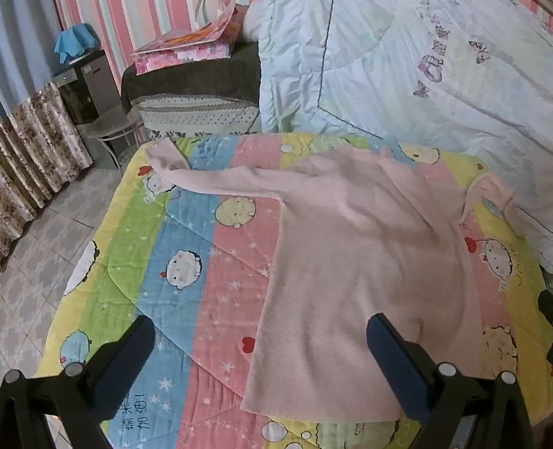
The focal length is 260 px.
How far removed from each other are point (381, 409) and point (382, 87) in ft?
2.50

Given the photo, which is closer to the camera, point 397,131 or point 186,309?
point 186,309

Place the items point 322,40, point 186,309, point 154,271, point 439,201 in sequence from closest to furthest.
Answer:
point 186,309
point 154,271
point 439,201
point 322,40

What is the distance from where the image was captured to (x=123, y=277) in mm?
386

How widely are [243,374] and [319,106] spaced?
757 mm

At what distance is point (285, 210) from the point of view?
0.46 metres

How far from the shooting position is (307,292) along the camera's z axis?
1.190 feet

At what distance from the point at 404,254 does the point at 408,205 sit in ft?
0.40

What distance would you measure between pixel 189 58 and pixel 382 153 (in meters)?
0.83

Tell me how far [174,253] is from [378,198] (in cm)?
39.4

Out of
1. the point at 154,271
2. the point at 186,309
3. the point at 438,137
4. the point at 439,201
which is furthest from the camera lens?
the point at 438,137

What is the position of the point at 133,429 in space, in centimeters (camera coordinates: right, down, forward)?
(-19.1, 28.0, 22.4)

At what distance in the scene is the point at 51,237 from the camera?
4.555ft

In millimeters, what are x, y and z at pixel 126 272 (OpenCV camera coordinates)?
(-266, 82, 394)

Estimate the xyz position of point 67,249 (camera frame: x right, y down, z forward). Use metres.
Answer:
(-1.418, 0.149, 1.319)

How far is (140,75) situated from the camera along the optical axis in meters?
0.92

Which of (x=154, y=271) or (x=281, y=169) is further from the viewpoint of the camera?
(x=281, y=169)

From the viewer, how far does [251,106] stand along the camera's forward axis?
95.8 cm

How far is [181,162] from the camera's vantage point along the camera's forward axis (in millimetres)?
582

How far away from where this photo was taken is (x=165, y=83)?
93.7 centimetres

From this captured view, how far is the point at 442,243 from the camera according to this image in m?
0.40

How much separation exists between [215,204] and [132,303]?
0.802ft

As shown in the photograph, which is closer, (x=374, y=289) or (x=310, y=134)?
(x=374, y=289)
